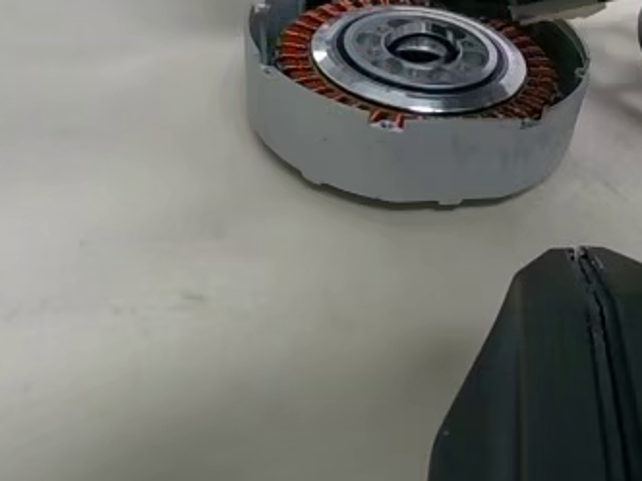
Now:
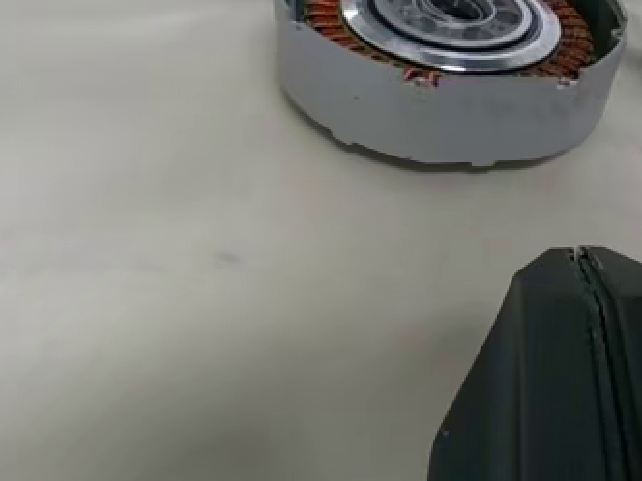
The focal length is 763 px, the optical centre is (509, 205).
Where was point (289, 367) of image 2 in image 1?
[257, 409]
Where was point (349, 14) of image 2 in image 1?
[318, 56]
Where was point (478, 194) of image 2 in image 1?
[446, 231]
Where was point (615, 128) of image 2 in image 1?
[582, 163]
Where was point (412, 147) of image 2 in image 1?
[381, 187]
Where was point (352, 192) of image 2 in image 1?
[322, 231]
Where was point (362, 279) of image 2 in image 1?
[331, 318]
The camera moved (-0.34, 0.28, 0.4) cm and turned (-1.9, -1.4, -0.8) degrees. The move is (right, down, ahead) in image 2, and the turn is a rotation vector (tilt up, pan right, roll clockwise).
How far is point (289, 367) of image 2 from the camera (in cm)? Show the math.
Match in image 1: (257, 409)
Lens distortion: small
With the camera's turn undone = (257, 409) rotated by (1.9, 1.4, 0.8) degrees = (277, 377)
Parallax in x = 277 - 289 = -12 px
Pixels from centre = 277 - 509 = -232 px
Depth = (focal length × move right - pixels from centre × move ahead) / parallax = (763 × (-0.34) - (-232) × 0.4) / (-12) = (-259.42 - (-92.8)) / (-12) = -166.62 / (-12) = 13.9 cm
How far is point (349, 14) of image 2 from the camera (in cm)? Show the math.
Match in image 1: (318, 56)
Lens distortion: small
With the camera's turn undone = (318, 56) rotated by (1.9, 1.4, 0.8) degrees = (339, 28)
Parallax in y = 28 - 14 = 14 px
Pixels from centre = 28 - 205 = -177 px
Depth = (focal length × move down - pixels from centre × move ahead) / parallax = (763 × 0.28 - (-177) × 0.4) / 14 = (213.64 - (-70.8)) / 14 = 284.44 / 14 = 20.3 cm
